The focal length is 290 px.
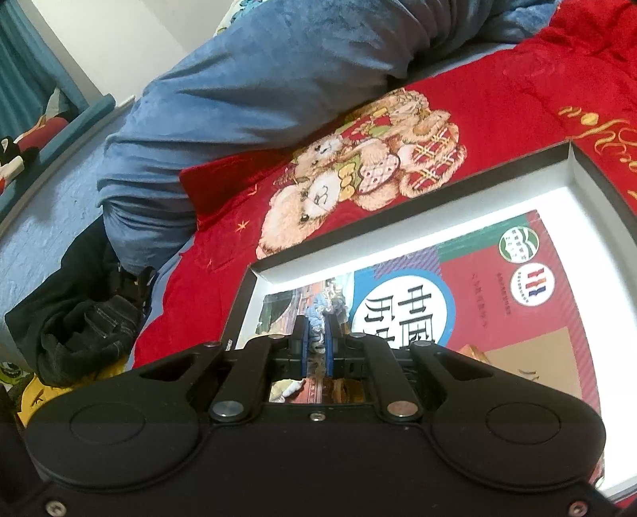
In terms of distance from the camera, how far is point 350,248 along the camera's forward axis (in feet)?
0.838

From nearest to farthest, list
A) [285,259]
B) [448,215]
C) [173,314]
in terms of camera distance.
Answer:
[448,215] < [285,259] < [173,314]

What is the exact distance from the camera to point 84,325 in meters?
0.483

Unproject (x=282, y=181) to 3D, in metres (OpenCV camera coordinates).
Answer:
(-0.056, -0.114, 0.485)

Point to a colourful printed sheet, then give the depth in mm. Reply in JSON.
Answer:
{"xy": [458, 302], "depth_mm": 175}

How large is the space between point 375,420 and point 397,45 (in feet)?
1.733

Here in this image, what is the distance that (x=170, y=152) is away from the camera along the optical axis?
0.492m

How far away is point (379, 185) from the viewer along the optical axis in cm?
32.0

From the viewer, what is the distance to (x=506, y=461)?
3.4cm

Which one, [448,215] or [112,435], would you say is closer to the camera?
[112,435]

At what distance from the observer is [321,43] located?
0.378 meters

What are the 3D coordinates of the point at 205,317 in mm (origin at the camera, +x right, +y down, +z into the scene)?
(-141, 86, 354)

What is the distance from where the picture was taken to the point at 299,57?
1.298 feet

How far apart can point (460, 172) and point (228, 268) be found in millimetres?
317

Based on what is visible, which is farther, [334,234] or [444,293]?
[334,234]

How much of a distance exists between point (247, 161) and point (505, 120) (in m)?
0.433

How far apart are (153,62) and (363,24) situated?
3.417ft

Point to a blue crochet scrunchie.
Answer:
(317, 314)

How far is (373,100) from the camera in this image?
1.587ft
